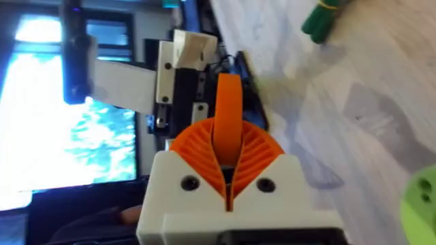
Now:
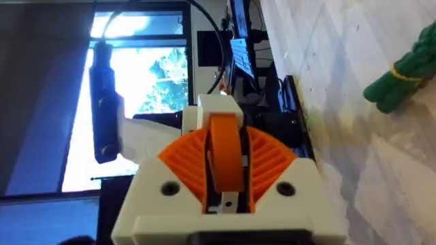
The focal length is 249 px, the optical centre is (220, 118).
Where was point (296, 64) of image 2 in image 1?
[245, 40]
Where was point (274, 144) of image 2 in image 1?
on the gripper
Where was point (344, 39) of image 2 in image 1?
[285, 5]
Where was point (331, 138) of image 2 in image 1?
[277, 88]
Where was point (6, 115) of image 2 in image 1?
out of view
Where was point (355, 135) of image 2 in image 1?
[295, 75]
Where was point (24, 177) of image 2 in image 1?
out of view
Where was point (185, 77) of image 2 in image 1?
hidden
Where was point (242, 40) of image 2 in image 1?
hidden
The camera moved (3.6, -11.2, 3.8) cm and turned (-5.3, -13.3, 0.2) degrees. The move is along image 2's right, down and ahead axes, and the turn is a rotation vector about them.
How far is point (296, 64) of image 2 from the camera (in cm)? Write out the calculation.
Match in image 1: (245, 40)
Lens distortion: small
With the camera's turn undone = (245, 40) rotated by (5.3, 13.3, -0.2) degrees = (308, 9)
Disparity in y = 9 - 64 = -55 px
Pixels from centre = 9 - 118 = -109 px
Depth = (focal length * move down - pixels from centre * move ahead) / disparity = (249 * (-11.2) - (-109) * 3.8) / (-55) = (-2788.8 - (-414.2)) / (-55) = -2374.6 / (-55) = 43.2 cm
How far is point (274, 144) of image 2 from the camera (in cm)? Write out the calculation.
Match in image 1: it moves with the camera, so can't triangulate
Depth by eye: about 14.5 cm
